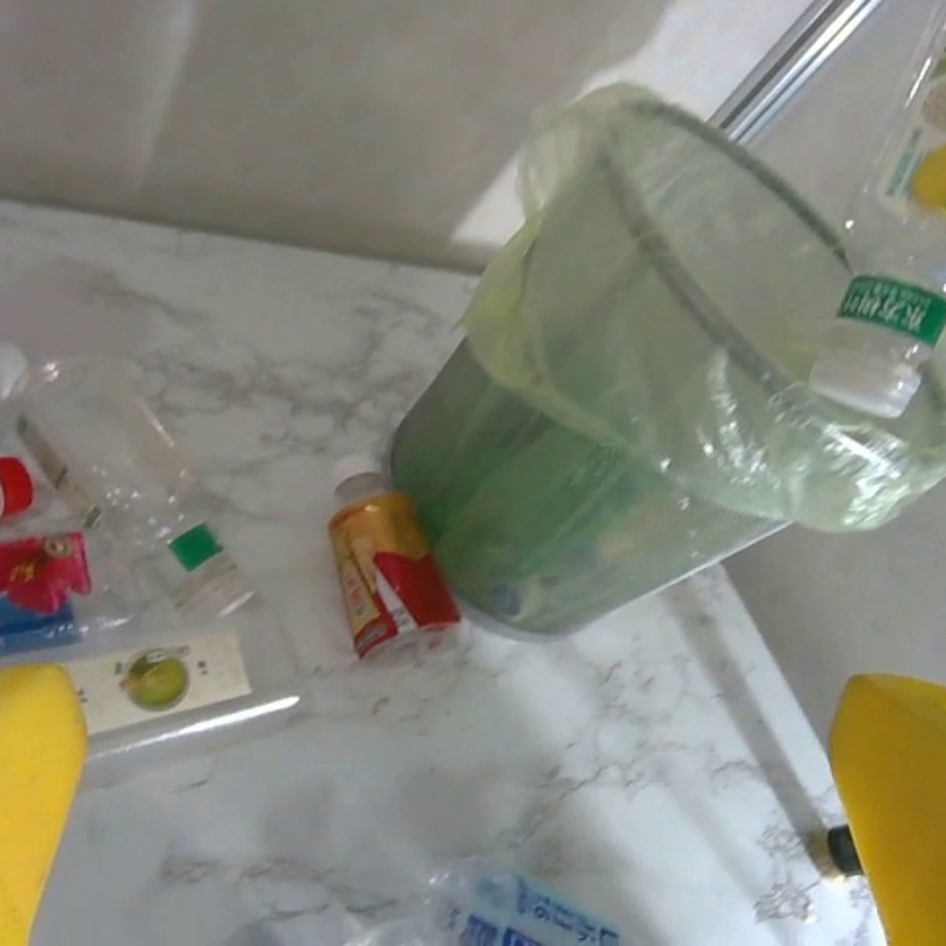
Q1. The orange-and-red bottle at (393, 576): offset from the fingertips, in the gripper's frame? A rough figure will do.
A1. Left 4 centimetres, down 21 centimetres, forward 30 centimetres.

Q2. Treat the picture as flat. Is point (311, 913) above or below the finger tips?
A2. Below.

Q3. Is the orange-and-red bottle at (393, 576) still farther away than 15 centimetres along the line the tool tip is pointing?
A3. Yes.

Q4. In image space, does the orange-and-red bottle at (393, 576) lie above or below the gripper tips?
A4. Above.

